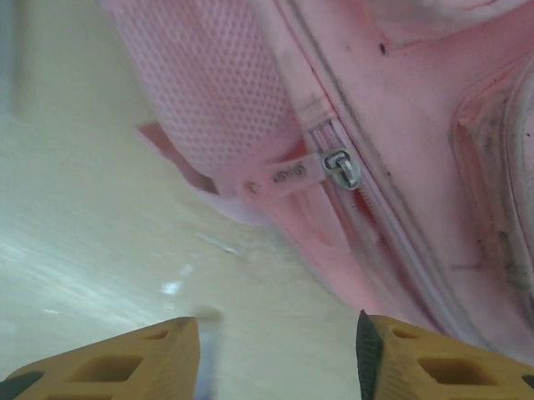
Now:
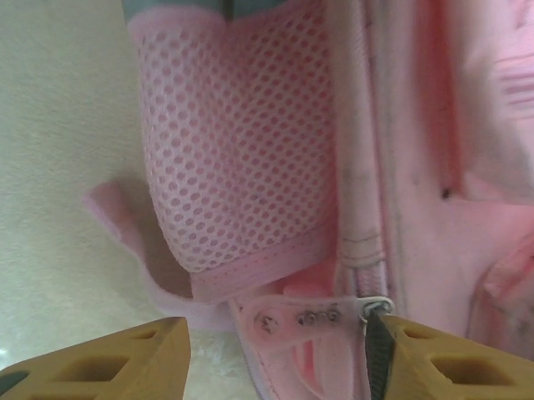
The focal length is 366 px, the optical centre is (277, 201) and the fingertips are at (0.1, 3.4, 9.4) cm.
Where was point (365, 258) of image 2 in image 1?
[315, 120]
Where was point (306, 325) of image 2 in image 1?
[280, 182]
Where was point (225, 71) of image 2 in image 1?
[176, 19]
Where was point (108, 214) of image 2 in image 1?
[151, 139]
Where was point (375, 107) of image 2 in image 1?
out of view
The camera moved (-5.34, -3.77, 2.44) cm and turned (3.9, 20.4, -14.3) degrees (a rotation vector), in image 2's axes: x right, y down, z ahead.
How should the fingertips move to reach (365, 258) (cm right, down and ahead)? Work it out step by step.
Same point in image 1: (315, 120)
Lens distortion: small
Without the rotation = (315, 120) rotated by (-3.9, -20.4, 14.3) degrees = (200, 140)
Disparity in x = 200 - 365 = -165 px
Pixels from centre = 200 - 277 = -77 px
Depth = (focal length * move right - pixels from centre * move ahead) / disparity = (366 * (-5.34) - (-77) * 2.44) / (-165) = (-1954.44 - (-187.88)) / (-165) = -1766.56 / (-165) = 10.7 cm
Right of the camera = (x - centre x) * depth / focal length = (365 - 277) * 10.7 / 366 = 2.6 cm
Down from the camera = (y - centre y) * depth / focal length = (258 - 201) * 10.7 / 366 = 1.7 cm
Offset = (right, down, depth) - fingertips = (2.6, 1.7, 10.7) - (0.1, 3.4, 9.4) = (2.5, -1.7, 1.3) cm
If I closed now, would that point be between the fingertips? no
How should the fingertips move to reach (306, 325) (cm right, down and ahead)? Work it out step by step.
Same point in image 1: (280, 182)
Lens distortion: small
Without the rotation = (280, 182) rotated by (-3.9, -20.4, 14.3) degrees = (148, 191)
Disparity in x = 148 - 306 = -158 px
Pixels from centre = 148 - 277 = -129 px
Depth = (focal length * move right - pixels from centre * move ahead) / disparity = (366 * (-5.34) - (-129) * 2.44) / (-158) = (-1954.44 - (-314.76)) / (-158) = -1639.68 / (-158) = 10.4 cm
Right of the camera = (x - centre x) * depth / focal length = (306 - 277) * 10.4 / 366 = 0.8 cm
Down from the camera = (y - centre y) * depth / focal length = (325 - 201) * 10.4 / 366 = 3.5 cm
Offset = (right, down, depth) - fingertips = (0.8, 3.5, 10.4) - (0.1, 3.4, 9.4) = (0.7, 0.1, 1.0) cm
If I closed now, would that point be between the fingertips? maybe
